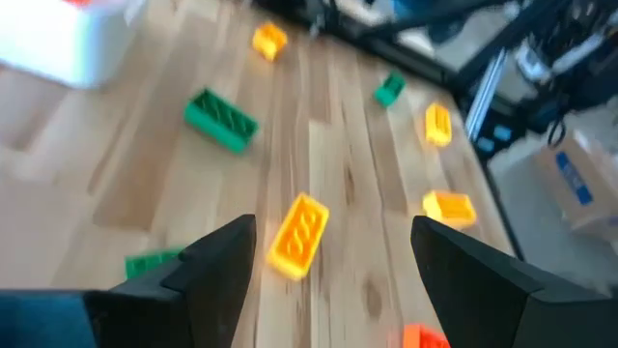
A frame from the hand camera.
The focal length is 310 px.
[request] Estimate the real-world distance between point (31, 234) and the orange block seen at (296, 235).
a) 18 cm
b) 9 cm
[reply] a) 18 cm
[request] Tell me the distance from the viewpoint to the orange block seen at (296, 235).
a) 26 cm
b) 13 cm
[reply] a) 26 cm
[request] Is the distance from the camera to point (568, 325) greater than the distance to point (603, 151)?
a) No
b) Yes
[reply] a) No
